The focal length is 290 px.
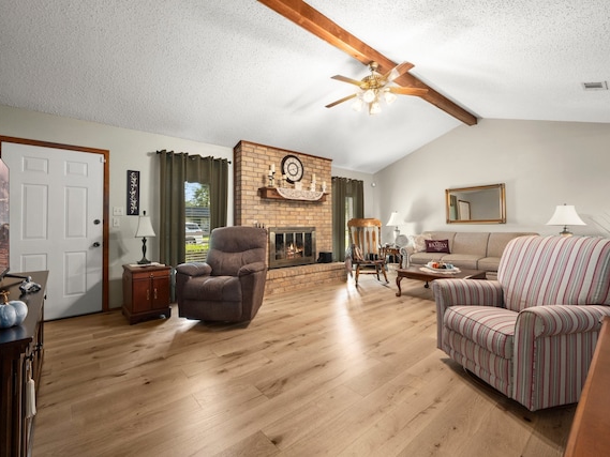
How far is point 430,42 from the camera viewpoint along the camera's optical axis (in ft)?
8.96

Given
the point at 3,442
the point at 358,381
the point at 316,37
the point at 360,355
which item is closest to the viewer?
the point at 3,442

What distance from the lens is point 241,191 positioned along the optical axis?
431cm

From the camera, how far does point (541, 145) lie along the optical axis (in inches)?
184

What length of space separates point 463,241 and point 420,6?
4.08m

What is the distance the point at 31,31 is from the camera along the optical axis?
216cm

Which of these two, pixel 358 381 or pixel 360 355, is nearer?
pixel 358 381

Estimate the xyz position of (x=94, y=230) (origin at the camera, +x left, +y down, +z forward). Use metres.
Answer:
(2.46, 0.03, 3.33)

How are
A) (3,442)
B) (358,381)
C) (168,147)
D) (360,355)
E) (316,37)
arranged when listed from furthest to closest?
(168,147), (316,37), (360,355), (358,381), (3,442)

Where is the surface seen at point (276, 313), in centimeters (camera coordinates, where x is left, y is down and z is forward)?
(33, 96, 327)

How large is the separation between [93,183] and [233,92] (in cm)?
193

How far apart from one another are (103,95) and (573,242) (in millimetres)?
4222

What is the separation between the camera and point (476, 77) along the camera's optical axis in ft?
11.1

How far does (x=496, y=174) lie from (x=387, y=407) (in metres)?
5.01

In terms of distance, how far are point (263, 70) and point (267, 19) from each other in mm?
641

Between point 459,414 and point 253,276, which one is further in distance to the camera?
point 253,276

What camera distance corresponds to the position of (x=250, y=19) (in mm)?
2372

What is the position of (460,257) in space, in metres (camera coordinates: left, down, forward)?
(-2.57, 0.48, 4.81)

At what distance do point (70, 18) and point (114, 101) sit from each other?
102 centimetres

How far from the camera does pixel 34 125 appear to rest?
3.01 metres

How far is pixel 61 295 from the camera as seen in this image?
3.12 meters

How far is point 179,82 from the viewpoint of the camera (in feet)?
9.78

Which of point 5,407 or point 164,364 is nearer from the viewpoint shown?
point 5,407
